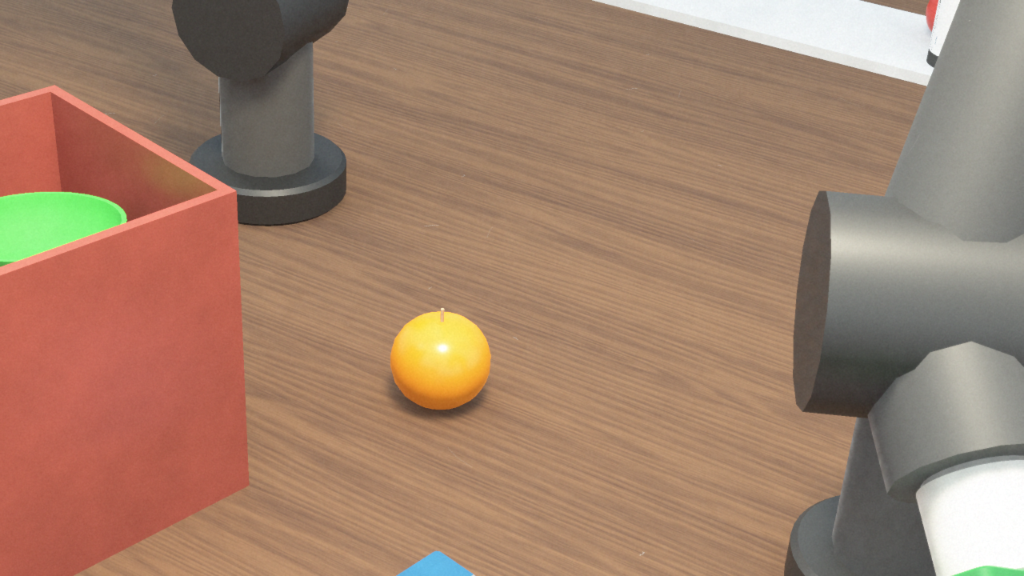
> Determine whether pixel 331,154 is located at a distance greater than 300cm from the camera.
no
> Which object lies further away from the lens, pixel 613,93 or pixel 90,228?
pixel 613,93
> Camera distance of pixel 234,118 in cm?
129
